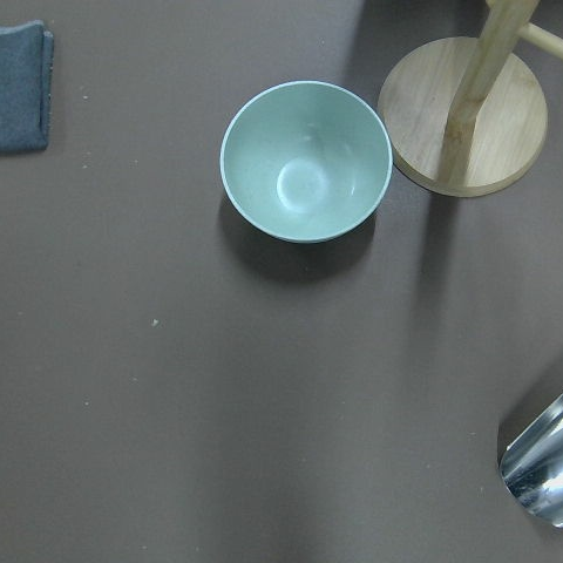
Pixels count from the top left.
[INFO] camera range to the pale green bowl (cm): 47.0
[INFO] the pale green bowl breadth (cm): 13.3
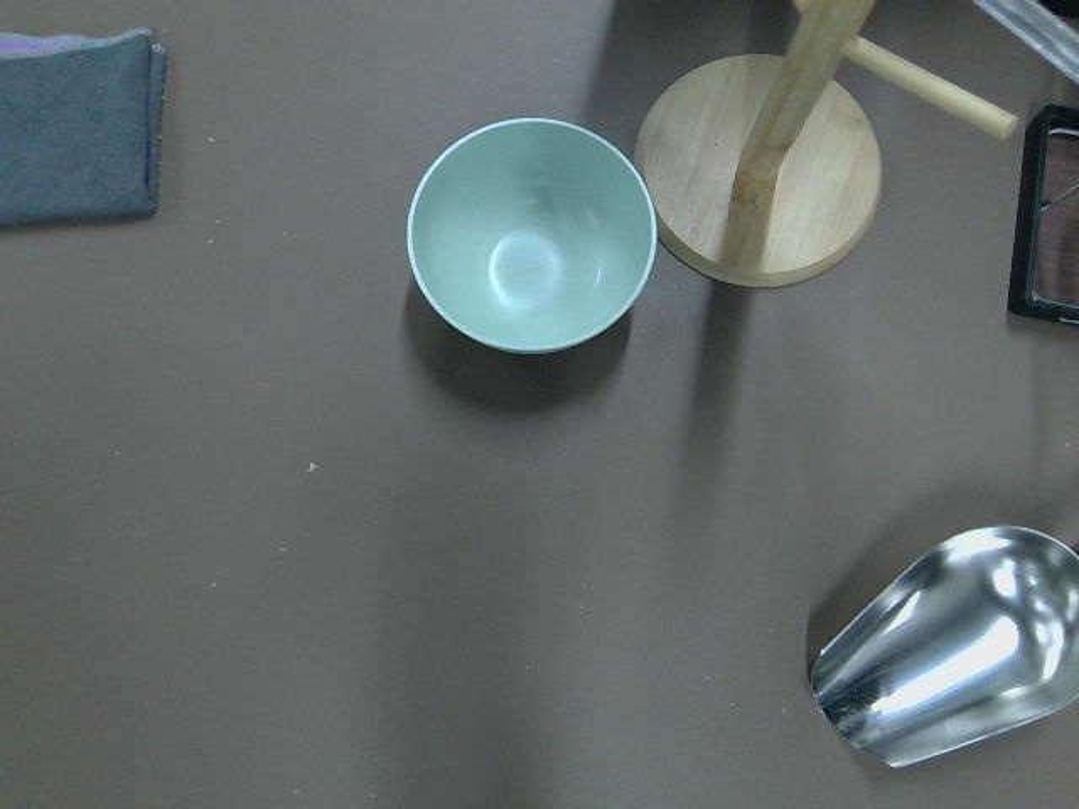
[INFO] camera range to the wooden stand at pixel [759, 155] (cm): 44.2
